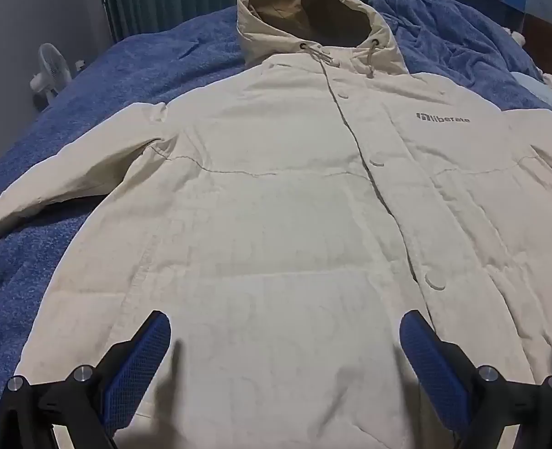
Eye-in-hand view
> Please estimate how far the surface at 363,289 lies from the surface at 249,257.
2.7 inches
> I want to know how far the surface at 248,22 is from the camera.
16.1 inches
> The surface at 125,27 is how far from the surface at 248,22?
86.7 inches
